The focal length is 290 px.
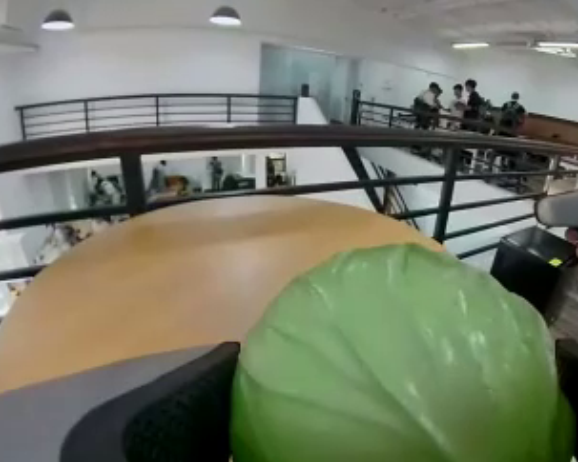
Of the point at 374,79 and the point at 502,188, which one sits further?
the point at 374,79

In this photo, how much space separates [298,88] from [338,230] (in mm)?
6643

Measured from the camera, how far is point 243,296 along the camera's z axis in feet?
1.886

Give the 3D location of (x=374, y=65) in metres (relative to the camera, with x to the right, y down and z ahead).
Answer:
(1.845, -4.037, 6.149)

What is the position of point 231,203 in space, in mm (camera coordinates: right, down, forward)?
(-191, -90, 1003)

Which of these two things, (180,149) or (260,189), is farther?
(260,189)

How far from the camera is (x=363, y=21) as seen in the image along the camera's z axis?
19.271 ft

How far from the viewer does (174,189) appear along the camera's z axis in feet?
21.195

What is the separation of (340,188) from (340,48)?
255.56 inches

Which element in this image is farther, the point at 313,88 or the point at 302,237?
the point at 313,88

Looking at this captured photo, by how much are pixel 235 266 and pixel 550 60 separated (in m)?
7.445

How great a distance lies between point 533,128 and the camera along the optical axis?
4.492m

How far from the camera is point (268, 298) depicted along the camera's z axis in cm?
56.7

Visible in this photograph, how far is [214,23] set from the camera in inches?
214.50

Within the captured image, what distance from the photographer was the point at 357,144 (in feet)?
3.589

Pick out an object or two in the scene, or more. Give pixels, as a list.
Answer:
- green cabbage [401, 415]

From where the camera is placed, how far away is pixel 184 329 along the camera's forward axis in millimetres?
504

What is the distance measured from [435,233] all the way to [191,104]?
6.056m
